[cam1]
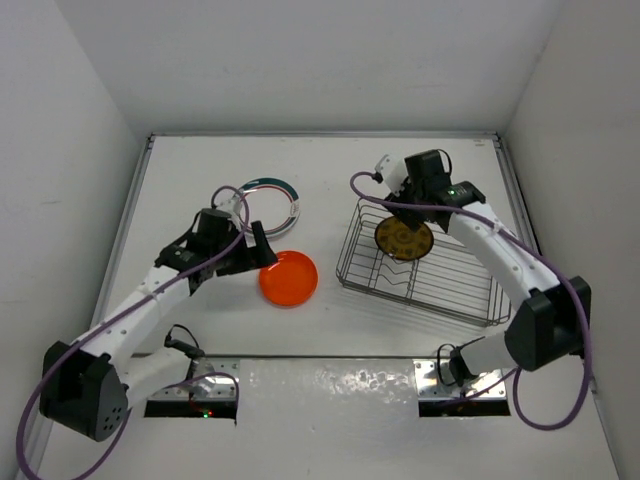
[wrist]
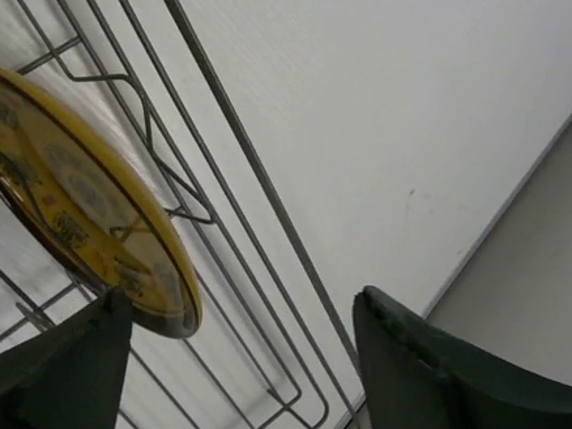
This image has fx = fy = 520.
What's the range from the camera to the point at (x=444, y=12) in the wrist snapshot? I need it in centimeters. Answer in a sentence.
Its depth is about 40 cm.

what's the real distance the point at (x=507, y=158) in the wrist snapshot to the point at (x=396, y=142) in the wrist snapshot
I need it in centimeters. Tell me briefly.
approx 14 cm

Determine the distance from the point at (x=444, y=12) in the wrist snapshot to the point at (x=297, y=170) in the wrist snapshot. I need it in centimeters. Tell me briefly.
approx 17 cm

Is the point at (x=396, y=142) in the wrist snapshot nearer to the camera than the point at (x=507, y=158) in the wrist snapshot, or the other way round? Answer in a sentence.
It's the point at (x=396, y=142) in the wrist snapshot.

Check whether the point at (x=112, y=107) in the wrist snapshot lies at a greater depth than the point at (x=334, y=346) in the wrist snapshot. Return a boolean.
False

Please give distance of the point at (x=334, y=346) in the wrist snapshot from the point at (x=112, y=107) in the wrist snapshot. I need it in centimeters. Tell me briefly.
27 cm

